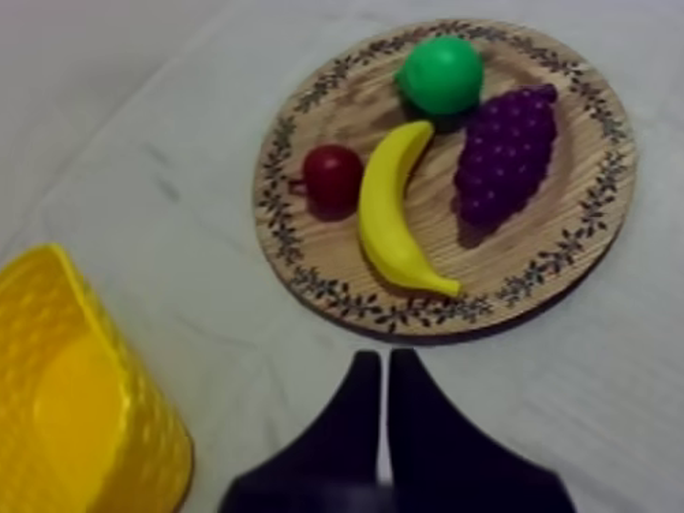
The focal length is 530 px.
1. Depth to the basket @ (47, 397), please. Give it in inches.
17.4 inches
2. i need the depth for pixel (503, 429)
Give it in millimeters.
319 millimeters
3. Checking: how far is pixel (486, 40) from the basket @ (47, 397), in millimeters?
548 millimeters
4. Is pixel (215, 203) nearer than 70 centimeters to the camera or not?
yes
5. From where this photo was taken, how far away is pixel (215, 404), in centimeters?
39.4 centimeters
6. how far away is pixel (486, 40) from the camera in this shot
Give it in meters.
0.465 meters
